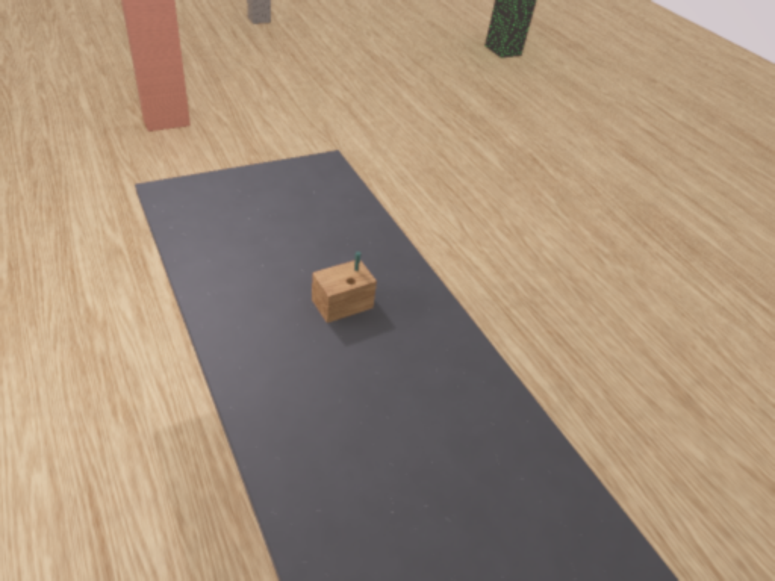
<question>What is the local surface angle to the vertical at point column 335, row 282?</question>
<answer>90 degrees</answer>
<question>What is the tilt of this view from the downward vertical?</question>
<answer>46 degrees</answer>
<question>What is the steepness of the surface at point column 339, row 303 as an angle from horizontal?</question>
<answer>90 degrees</answer>
